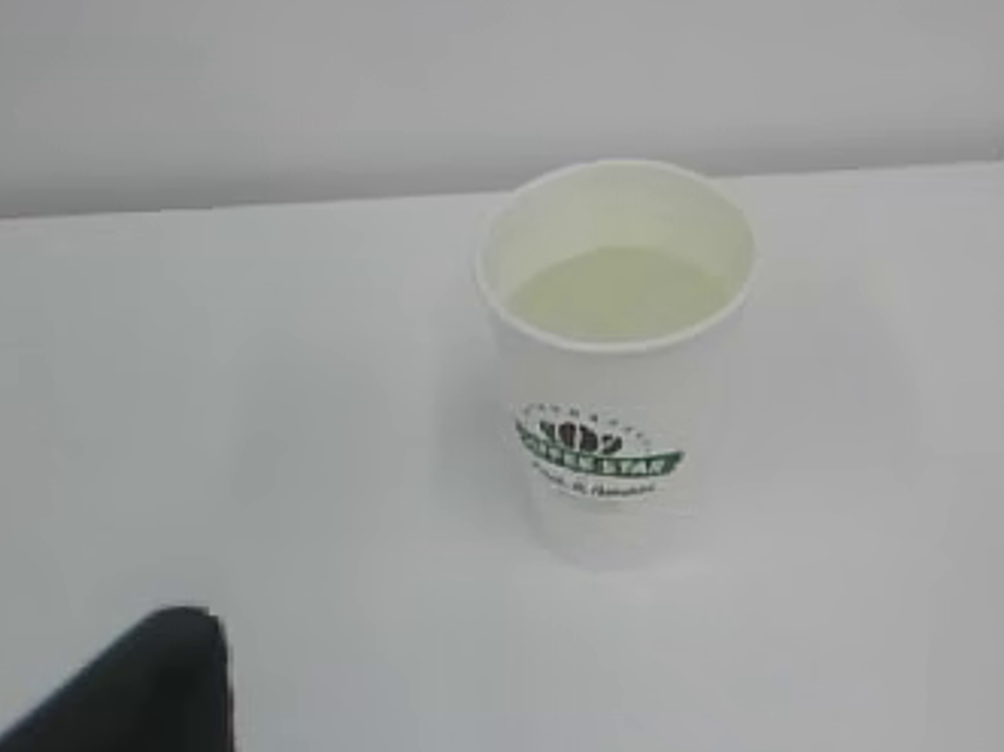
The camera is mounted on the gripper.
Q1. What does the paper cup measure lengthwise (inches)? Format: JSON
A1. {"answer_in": 5.1}

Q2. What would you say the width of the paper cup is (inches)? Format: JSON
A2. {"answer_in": 2.6}

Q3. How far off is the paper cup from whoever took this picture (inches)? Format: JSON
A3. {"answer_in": 15.9}

